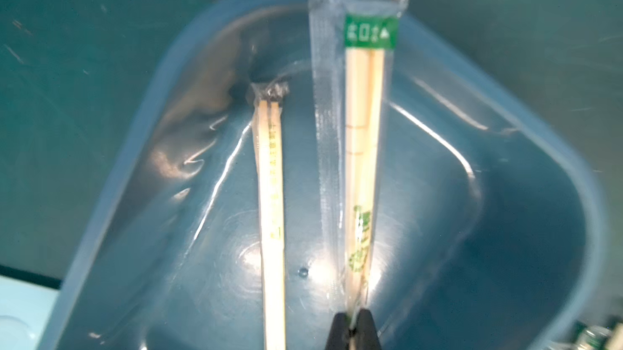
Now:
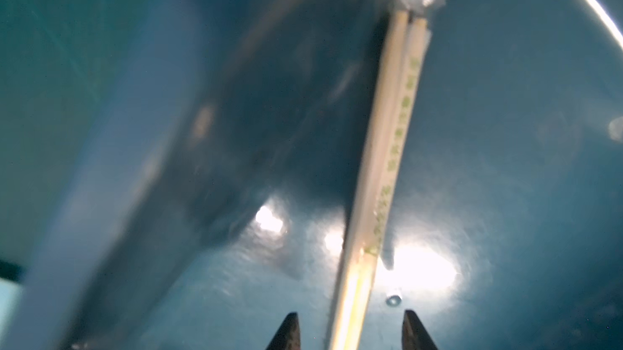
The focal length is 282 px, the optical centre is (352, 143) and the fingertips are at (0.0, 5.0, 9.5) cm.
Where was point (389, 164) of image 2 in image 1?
[271, 181]
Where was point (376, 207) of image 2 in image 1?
[271, 208]
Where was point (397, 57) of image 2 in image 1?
[263, 123]
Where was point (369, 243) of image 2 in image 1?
[273, 229]
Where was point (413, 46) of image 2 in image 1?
[271, 116]
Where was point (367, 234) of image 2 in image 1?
[270, 223]
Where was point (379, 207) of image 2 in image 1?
[273, 208]
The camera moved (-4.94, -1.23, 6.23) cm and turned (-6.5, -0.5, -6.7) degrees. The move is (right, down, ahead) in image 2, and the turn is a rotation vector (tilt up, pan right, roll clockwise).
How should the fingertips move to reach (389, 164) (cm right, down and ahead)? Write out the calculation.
In image 1: (271, 181)
Lens distortion: small
With the camera's turn undone = (271, 181) rotated by (6.5, 0.5, 6.7) degrees = (272, 139)
Disparity in x = 272 − 389 = -117 px
Pixels from centre = 272 − 352 = -80 px
Depth = (focal length × move right − pixels from centre × move ahead) / disparity = (282 × (-4.94) − (-80) × 6.23) / (-117) = (-1393.08 − (-498.4)) / (-117) = -894.68 / (-117) = 7.6 cm
Right of the camera = (x − centre x) × depth / focal length = (389 − 352) × 7.6 / 282 = 1.0 cm
Down from the camera = (y − centre y) × depth / focal length = (164 − 143) × 7.6 / 282 = 0.6 cm
Offset = (right, down, depth) − fingertips = (1.0, 0.6, 7.6) − (0.0, 5.0, 9.5) = (1.0, -4.4, -1.9) cm
Between the fingers? no
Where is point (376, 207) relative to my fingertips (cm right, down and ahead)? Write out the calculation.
In image 1: (271, 208)
Lens distortion: small
With the camera's turn undone = (271, 208) rotated by (6.5, 0.5, 6.7) degrees = (270, 166)
Disparity in x = 270 − 376 = -106 px
Pixels from centre = 270 − 352 = -82 px
Depth = (focal length × move right − pixels from centre × move ahead) / disparity = (282 × (-4.94) − (-82) × 6.23) / (-106) = (-1393.08 − (-510.86)) / (-106) = -882.22 / (-106) = 8.3 cm
Right of the camera = (x − centre x) × depth / focal length = (376 − 352) × 8.3 / 282 = 0.7 cm
Down from the camera = (y − centre y) × depth / focal length = (207 − 143) × 8.3 / 282 = 1.9 cm
Offset = (right, down, depth) − fingertips = (0.7, 1.9, 8.3) − (0.0, 5.0, 9.5) = (0.7, -3.1, -1.2) cm
Between the fingers? no
